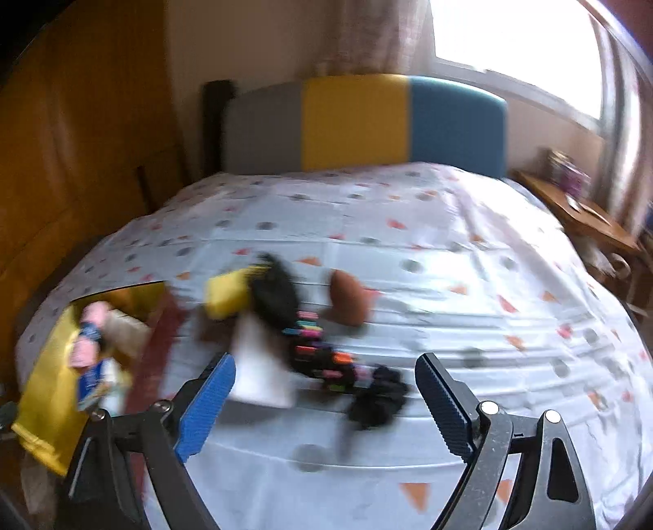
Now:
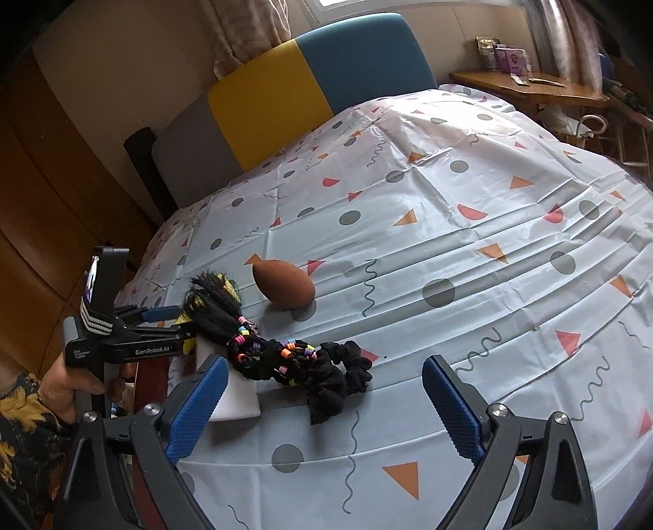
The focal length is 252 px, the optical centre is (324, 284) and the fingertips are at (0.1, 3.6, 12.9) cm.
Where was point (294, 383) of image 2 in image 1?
[340, 389]
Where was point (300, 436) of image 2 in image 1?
[327, 439]
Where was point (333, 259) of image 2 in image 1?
[392, 295]
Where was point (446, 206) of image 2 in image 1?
[490, 291]
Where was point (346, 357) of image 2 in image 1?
[389, 383]
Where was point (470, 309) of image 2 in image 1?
[491, 378]
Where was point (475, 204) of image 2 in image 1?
[512, 299]
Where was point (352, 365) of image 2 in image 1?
[393, 391]
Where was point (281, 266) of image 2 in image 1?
[357, 283]
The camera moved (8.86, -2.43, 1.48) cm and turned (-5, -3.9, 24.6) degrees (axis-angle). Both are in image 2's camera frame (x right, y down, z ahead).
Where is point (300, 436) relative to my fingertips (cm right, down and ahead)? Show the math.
Match in image 1: (327, 439)
Lens distortion: too large to triangulate
Depth ≈ 18.0 cm
Right of the camera ≈ -2.0 cm
Down from the camera ≈ 12.5 cm
From the fingertips = (right, down, depth) − fingertips = (-2.0, 12.5, 18.0) − (0.1, 3.6, 12.9) = (-2.1, 8.9, 5.1) cm
Between the fingers? no
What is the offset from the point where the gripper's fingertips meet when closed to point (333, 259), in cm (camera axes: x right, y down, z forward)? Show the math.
Match in image 1: (392, 295)
Lens distortion: small
With the camera's turn undone = (392, 295) rotated by (5, 3.9, -24.6) degrees = (404, 240)
Parallax in x = 404 − 333 = 71 px
Pixels from centre = 404 − 324 = 80 px
Depth = (focal length × move right − pixels from centre × move ahead) / parallax = (252 × 8.86 − 80 × 1.48) / 71 = (2232.72 − 118.4) / 71 = 2114.32 / 71 = 29.8 cm
Right of the camera ≈ 1.1 cm
Down from the camera ≈ -3.1 cm
From the fingertips = (right, down, depth) − fingertips = (1.1, -3.1, 29.8) − (0.1, 3.6, 12.9) = (1.0, -6.7, 16.9) cm
Between the fingers? no
